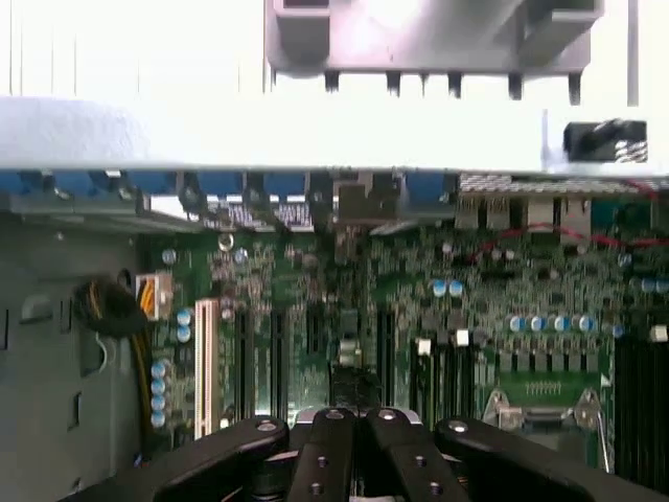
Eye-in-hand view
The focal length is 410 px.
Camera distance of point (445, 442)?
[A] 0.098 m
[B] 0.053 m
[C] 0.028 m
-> [A]
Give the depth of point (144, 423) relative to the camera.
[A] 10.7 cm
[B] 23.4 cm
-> [B]
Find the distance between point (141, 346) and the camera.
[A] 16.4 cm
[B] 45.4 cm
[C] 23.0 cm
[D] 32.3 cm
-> [C]
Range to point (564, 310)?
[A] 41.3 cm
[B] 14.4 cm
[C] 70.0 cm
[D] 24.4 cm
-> [D]
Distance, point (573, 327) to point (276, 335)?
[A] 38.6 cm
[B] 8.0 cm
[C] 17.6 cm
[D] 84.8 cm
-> [C]
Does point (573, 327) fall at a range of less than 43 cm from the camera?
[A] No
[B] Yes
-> [B]
